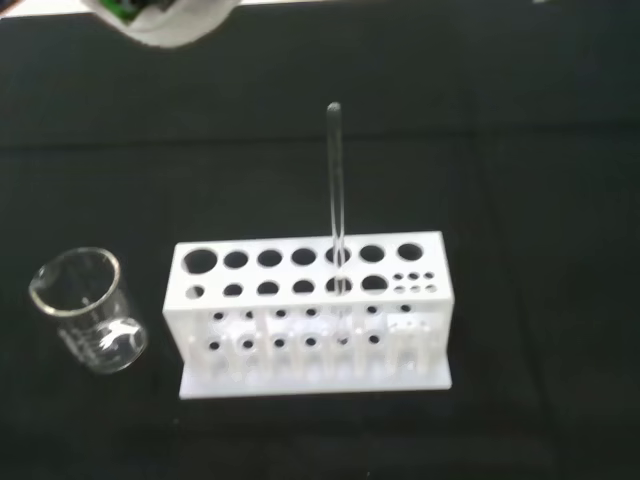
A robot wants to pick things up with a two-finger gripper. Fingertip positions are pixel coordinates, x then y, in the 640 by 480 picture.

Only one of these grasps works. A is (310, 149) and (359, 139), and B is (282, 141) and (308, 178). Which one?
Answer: A

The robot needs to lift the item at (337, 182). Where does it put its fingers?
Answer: [[313, 145], [356, 143]]

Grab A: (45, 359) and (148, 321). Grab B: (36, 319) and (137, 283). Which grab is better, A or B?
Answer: B

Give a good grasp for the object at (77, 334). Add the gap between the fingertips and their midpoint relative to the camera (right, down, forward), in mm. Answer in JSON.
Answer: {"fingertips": [[33, 328], [137, 275]], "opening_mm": 90, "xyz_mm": [-197, 50, 513]}

